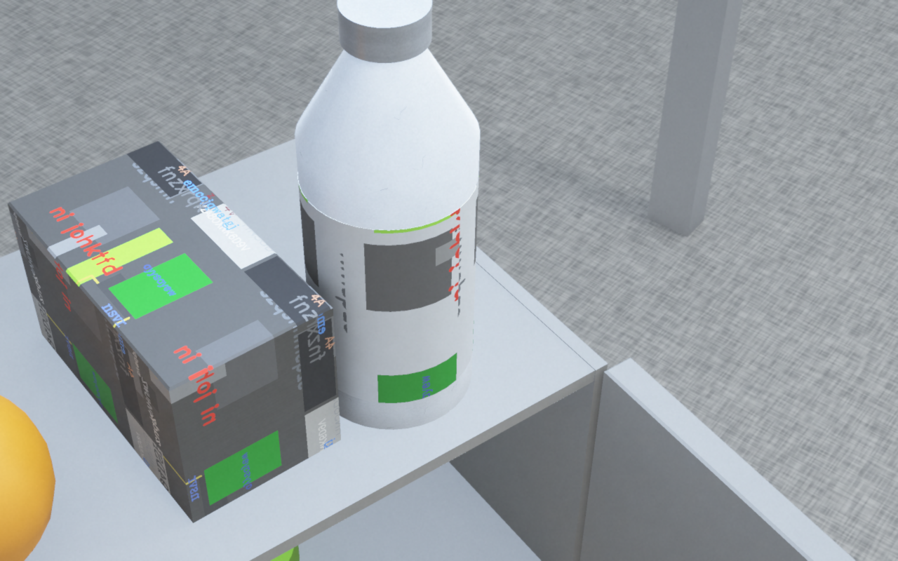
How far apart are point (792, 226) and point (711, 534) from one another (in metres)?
2.004

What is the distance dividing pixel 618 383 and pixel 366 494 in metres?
0.113

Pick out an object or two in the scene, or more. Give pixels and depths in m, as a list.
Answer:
- bottle (391, 217): 0.457 m

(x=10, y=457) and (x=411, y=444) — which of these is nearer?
(x=10, y=457)

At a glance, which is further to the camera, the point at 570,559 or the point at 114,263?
the point at 570,559

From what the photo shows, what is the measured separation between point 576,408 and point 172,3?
8.464ft

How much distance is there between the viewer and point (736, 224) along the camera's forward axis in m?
2.466

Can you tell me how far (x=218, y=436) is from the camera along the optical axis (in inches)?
18.73

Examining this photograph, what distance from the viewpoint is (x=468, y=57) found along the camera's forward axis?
2847 mm

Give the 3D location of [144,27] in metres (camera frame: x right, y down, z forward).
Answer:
(-0.643, -0.534, 2.917)

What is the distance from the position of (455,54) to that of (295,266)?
2.308m

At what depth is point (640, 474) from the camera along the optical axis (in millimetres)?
561

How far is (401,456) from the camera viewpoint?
519 millimetres

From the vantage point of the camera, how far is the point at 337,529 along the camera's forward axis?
2.228ft

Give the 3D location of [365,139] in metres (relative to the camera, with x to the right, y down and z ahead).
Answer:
(-0.027, -0.045, 0.446)

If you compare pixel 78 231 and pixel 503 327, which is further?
pixel 503 327

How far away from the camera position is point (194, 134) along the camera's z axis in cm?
264.1

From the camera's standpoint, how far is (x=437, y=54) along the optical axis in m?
2.856
